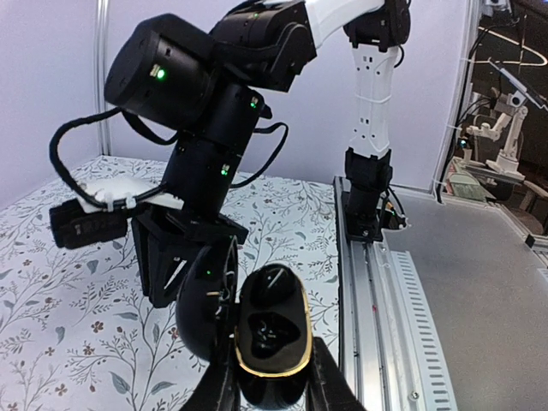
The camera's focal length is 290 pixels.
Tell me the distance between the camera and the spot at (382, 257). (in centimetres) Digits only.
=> 45.7
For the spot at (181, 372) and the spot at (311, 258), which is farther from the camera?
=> spot at (311, 258)
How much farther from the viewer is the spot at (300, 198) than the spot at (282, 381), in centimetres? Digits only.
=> 57.4
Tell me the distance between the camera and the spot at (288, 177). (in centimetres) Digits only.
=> 80.0
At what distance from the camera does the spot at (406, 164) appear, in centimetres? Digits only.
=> 72.5
